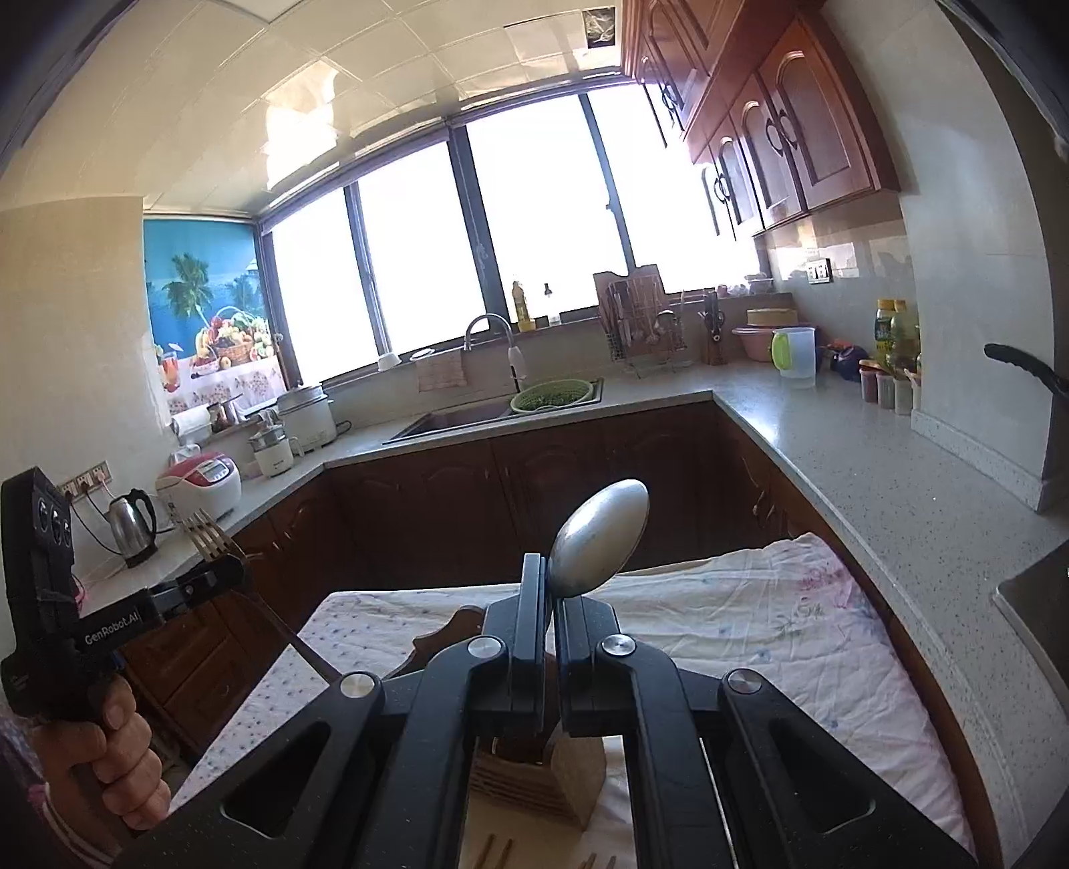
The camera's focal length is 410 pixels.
1. Which object lies further away from the lens, the spoon at (599, 535) or the fork at (209, 538)?
The fork.
2. Compared to 4 cm, is the spoon at (599, 535) wider?
Nope.
3. Determine the length of the spoon at (599, 535). Measure in centimeters.
About 3.8 cm.
